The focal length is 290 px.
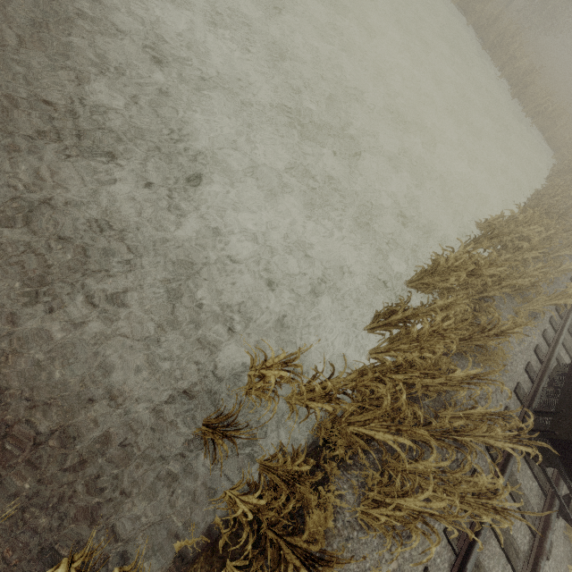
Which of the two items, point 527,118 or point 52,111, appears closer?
point 52,111

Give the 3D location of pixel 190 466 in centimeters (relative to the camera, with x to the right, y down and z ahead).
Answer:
(-131, 250, 395)

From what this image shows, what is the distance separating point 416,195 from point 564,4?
30.7 metres

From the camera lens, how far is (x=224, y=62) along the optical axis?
687 centimetres

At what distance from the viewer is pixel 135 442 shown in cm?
372

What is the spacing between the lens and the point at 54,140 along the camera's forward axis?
4375mm

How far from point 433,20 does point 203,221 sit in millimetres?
22351

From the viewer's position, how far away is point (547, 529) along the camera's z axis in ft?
19.0

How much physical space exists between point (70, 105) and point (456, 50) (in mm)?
22975

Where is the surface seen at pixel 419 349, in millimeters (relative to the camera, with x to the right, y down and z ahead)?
(2405, 1134, 5148)

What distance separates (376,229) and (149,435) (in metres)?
6.98

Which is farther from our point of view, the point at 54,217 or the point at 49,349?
the point at 54,217

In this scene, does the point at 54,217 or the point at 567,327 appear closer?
the point at 54,217

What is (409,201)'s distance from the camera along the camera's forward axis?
370 inches

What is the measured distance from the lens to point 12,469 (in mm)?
3107

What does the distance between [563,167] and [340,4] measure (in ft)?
52.6

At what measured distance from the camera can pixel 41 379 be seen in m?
3.46

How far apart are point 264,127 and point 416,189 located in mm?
5838

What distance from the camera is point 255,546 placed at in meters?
3.84

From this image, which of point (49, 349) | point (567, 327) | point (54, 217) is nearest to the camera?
point (49, 349)

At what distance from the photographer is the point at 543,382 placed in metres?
7.56

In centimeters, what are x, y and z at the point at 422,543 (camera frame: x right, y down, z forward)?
(214, 405, 449)

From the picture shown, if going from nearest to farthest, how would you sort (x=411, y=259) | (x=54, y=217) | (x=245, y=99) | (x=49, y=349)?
(x=49, y=349), (x=54, y=217), (x=245, y=99), (x=411, y=259)
